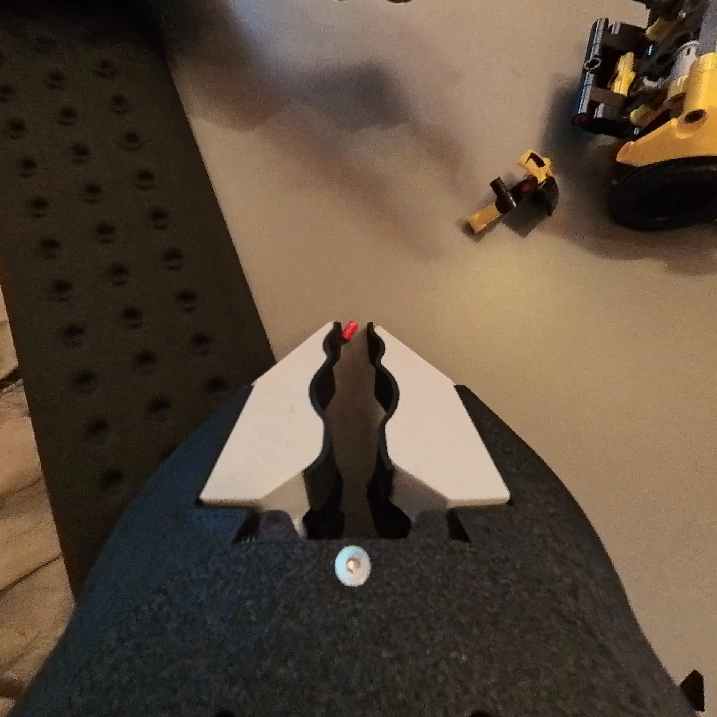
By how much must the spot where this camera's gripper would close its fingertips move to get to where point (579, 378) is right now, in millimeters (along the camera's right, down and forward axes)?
(113, 26, 1)

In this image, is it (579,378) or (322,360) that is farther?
(579,378)

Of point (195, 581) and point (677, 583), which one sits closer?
point (195, 581)

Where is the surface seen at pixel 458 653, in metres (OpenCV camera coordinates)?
(0.014, 0.040, 0.041)

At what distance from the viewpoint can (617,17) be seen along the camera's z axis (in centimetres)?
17.8

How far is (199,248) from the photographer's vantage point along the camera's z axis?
0.467ft

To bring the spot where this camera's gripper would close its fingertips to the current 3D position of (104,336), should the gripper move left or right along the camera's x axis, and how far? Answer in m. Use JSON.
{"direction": "left", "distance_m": 0.108}

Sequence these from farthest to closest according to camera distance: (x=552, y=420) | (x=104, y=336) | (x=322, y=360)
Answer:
1. (x=552, y=420)
2. (x=104, y=336)
3. (x=322, y=360)

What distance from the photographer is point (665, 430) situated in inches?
5.92

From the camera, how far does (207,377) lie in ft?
0.43

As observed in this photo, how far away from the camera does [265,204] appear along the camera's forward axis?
0.16 metres

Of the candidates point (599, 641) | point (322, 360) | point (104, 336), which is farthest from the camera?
point (104, 336)

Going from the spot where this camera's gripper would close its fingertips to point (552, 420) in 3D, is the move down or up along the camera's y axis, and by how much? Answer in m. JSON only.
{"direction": "down", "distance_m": 0.046}

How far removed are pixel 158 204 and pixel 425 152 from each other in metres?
0.14

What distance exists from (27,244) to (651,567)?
32.3cm

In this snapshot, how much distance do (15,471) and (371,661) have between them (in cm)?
19.7

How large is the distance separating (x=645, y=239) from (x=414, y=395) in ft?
0.56

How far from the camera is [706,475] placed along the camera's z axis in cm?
14.8

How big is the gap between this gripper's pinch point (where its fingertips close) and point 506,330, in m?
0.08

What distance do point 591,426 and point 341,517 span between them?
0.432 ft

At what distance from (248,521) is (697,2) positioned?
259mm

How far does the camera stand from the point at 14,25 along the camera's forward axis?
0.486 feet

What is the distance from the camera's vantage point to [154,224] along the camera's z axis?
0.457 feet

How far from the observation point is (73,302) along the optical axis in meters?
0.13

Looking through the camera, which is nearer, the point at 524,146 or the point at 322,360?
the point at 322,360

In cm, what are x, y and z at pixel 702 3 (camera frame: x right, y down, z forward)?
(14.6, -15.1, 12.8)

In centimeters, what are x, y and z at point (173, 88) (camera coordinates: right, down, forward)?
(-10.1, -14.7, 16.4)
